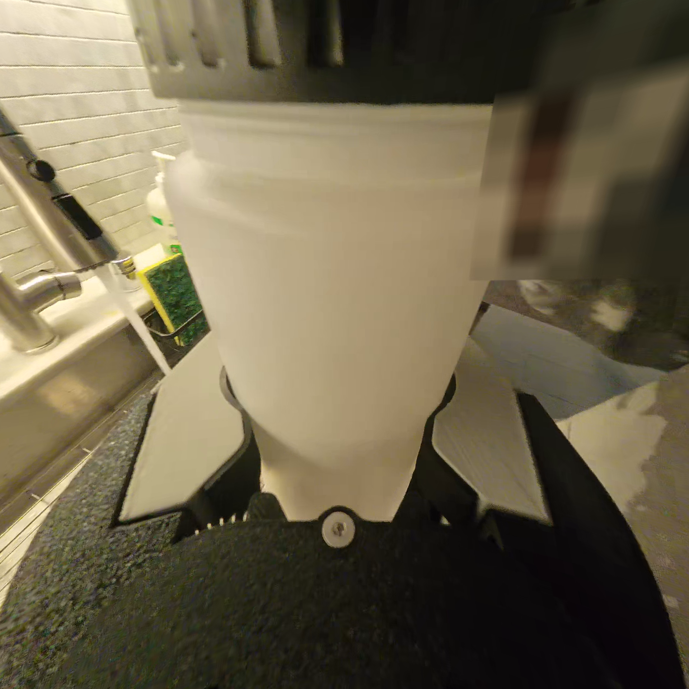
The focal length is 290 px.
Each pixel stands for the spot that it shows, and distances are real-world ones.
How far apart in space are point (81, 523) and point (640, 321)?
30.6 centimetres

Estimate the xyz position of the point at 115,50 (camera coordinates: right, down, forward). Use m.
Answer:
(-0.343, -0.441, 0.433)

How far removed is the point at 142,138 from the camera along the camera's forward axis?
1.690 ft

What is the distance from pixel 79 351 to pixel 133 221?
0.920 feet

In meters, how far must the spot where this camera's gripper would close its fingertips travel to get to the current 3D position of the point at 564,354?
2.30

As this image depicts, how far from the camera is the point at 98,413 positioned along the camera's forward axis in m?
0.51

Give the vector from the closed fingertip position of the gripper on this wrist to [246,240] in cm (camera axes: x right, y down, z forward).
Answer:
(-1.4, -0.1, -11.1)

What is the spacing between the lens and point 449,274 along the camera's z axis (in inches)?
1.83

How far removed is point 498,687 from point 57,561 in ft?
0.23

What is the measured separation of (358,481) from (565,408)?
6.470 feet

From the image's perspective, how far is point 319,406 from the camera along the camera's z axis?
6.2cm

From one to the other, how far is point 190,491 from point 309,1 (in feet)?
0.26

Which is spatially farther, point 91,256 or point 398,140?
point 91,256

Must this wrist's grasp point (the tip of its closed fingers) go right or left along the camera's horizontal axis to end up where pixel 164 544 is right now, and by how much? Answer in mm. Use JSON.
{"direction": "left", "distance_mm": 33}

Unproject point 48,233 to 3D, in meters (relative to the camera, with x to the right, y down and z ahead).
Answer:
(-0.209, -0.078, 0.204)

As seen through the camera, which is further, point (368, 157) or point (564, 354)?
point (564, 354)

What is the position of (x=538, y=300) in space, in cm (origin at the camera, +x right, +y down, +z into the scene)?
(18.3, -4.2, 27.4)

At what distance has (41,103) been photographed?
0.38 metres

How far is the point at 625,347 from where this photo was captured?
23.0 centimetres

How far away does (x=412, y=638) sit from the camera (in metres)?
0.04

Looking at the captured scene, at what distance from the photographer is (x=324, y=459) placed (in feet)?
0.24

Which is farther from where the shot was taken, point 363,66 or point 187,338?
point 187,338

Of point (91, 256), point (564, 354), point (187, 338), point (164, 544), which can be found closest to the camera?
point (164, 544)

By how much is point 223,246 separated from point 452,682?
67 millimetres

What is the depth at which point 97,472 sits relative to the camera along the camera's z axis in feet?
0.21

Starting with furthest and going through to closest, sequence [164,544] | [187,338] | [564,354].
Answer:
[564,354] → [187,338] → [164,544]

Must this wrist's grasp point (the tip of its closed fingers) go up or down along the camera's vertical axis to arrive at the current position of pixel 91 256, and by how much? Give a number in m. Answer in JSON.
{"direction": "up", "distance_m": 0.052}
